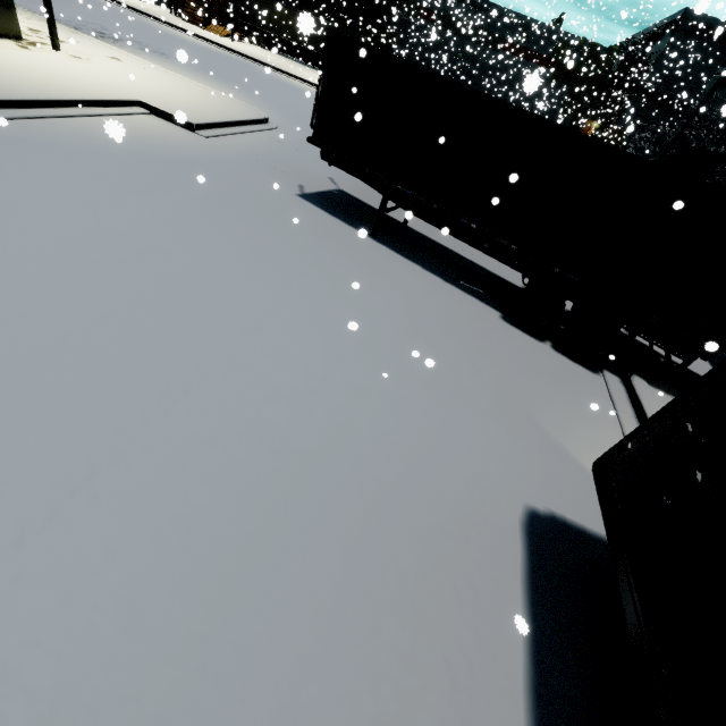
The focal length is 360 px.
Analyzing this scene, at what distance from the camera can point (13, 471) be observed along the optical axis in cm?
323

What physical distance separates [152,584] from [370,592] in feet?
6.10

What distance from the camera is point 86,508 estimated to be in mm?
3189

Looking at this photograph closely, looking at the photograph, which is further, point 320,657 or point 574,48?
point 574,48

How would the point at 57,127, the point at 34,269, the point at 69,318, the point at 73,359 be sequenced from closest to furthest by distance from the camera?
the point at 73,359 < the point at 69,318 < the point at 34,269 < the point at 57,127

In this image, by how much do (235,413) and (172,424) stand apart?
2.20ft

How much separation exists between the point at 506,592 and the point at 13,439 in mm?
5081

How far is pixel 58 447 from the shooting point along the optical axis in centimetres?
350

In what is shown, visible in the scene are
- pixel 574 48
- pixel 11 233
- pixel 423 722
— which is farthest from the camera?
pixel 574 48

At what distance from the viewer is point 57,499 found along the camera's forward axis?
317cm

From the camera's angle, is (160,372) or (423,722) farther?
(160,372)

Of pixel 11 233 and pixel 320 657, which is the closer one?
pixel 320 657

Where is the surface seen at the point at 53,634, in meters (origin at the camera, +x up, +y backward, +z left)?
(-1.93, -2.58, 2.20)

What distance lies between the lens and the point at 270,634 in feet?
9.62

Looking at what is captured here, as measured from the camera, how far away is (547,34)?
42062 mm

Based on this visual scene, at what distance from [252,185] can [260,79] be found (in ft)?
61.8

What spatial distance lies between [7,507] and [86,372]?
1.59 metres

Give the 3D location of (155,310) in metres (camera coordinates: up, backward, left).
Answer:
(0.76, -5.25, 2.99)

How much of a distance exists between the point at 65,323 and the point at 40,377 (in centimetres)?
93

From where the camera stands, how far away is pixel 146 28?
79.9 feet

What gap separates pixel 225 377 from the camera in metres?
4.72

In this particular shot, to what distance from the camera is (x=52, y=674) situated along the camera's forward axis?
244 cm

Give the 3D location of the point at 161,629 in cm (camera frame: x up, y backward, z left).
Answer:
(-202, -276, 153)
